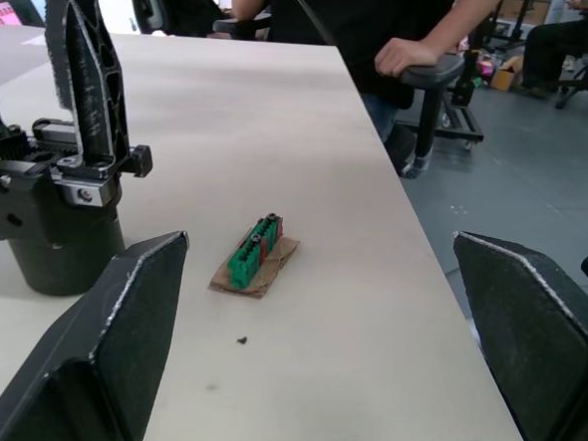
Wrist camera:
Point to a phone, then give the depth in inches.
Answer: No phone visible
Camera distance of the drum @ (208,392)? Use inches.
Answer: Drum not found
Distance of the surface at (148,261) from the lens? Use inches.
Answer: Approximately 3.0 inches
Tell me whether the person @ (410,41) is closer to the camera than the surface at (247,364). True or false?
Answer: False
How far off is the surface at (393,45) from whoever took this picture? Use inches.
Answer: Approximately 31.9 inches
